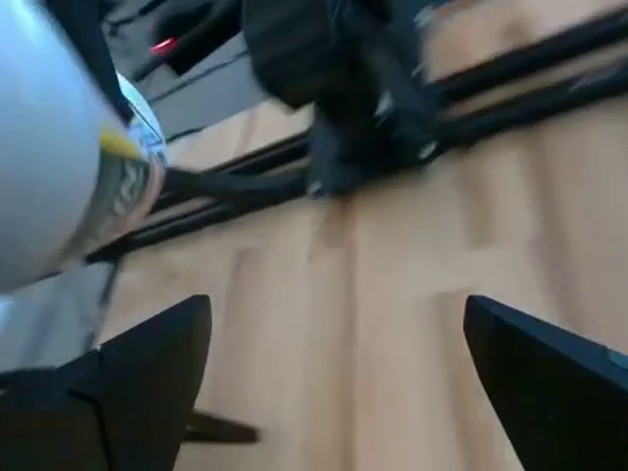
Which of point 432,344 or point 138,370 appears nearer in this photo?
point 138,370

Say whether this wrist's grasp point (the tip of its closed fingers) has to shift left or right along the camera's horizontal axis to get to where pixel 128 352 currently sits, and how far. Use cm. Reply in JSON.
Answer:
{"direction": "left", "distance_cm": 4.0}

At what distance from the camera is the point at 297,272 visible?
0.394m

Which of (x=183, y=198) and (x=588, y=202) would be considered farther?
(x=183, y=198)

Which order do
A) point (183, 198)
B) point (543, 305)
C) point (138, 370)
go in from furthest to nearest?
point (183, 198), point (543, 305), point (138, 370)

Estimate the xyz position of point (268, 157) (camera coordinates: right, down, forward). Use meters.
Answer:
(-0.052, -0.088, 0.482)

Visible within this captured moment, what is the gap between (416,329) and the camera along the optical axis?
308 millimetres

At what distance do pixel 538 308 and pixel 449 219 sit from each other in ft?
0.317

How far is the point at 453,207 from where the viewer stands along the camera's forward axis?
343 mm

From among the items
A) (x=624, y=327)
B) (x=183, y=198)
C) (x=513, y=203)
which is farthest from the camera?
(x=183, y=198)

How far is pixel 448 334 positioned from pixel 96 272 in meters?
0.463

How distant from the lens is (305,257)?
0.400 meters

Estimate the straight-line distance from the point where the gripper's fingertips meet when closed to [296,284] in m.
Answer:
0.282

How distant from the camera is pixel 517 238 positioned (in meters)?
0.303

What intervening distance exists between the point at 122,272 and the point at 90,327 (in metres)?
0.082

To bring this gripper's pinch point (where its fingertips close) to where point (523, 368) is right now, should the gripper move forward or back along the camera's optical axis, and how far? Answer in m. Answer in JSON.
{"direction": "back", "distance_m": 0.026}

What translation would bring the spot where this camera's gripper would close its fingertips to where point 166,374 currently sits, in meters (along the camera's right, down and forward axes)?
(-0.036, 0.007, -0.031)

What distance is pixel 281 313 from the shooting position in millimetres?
379

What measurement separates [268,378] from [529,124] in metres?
0.298

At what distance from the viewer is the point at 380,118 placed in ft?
1.137

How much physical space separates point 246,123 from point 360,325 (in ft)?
1.169

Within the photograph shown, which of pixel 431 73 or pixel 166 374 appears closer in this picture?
pixel 166 374

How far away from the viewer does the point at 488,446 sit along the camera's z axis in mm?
248

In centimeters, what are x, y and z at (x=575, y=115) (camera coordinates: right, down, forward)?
(20.0, -9.2, 32.8)

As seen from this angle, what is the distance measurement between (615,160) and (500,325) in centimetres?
27.4

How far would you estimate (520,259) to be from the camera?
29.4 centimetres

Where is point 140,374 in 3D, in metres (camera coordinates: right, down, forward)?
(-0.029, 0.023, 0.069)
